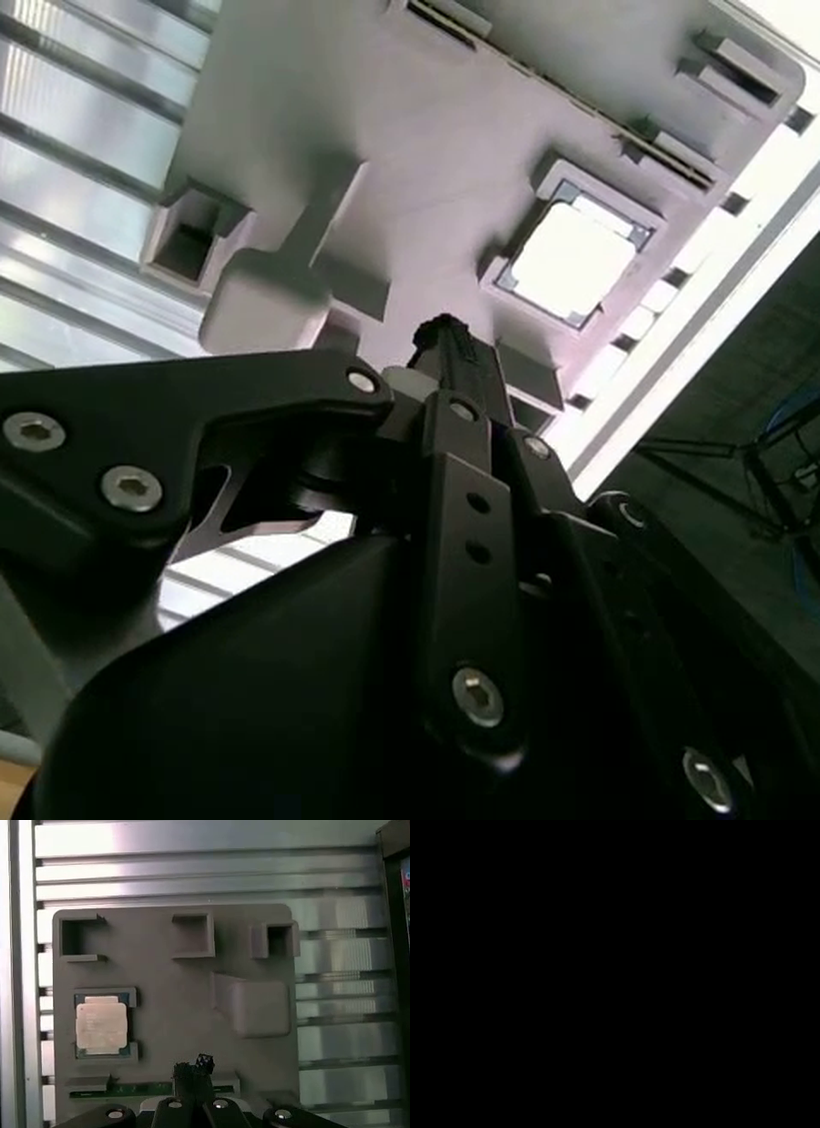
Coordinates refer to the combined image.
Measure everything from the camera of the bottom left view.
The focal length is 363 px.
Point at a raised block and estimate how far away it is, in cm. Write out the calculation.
Location: (255, 1004)
Endpoints: (250, 980), (250, 1037)
Size in pixels = 1037 - 980 = 57 px
Physical size ≈ 2.9 cm
Distance from the camera = focal length · physical size / size in pixels = 363 · 2.9 / 57 = 18.5 cm
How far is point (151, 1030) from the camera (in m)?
0.323
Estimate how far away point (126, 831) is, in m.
0.338
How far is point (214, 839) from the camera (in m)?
0.339
